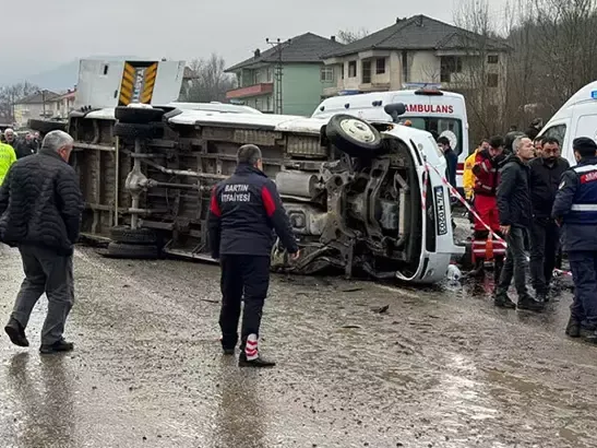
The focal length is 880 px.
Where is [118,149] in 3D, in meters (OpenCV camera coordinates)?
(-2.42, -1.00, 11.78)

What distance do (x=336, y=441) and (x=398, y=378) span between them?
1.36 meters

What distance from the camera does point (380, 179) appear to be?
9.68 m

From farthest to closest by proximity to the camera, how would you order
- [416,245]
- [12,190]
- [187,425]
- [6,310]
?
[416,245] → [6,310] → [12,190] → [187,425]

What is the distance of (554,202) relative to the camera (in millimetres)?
7554

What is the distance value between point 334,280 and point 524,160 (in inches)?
99.1

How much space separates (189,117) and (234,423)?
22.3ft

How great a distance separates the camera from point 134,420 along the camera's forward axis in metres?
5.16

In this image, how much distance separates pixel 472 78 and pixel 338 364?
2867 centimetres

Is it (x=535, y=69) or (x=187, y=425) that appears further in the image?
(x=535, y=69)

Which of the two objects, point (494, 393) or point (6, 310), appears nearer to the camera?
point (494, 393)

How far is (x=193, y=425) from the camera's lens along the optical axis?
5.09m

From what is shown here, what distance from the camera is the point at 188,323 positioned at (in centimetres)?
771

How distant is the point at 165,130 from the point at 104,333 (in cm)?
471

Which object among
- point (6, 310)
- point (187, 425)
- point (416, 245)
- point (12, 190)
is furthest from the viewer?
point (416, 245)

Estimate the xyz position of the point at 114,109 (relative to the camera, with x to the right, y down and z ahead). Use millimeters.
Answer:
(-2540, -1571, 12088)

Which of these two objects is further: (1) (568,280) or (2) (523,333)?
(1) (568,280)

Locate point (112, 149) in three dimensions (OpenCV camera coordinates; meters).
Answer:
(-2.52, -1.02, 11.94)

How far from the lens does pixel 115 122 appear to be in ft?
39.2

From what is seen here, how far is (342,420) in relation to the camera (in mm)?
5218

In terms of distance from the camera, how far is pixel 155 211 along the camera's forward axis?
11.5m

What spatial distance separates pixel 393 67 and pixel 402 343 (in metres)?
55.7

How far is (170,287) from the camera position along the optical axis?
373 inches
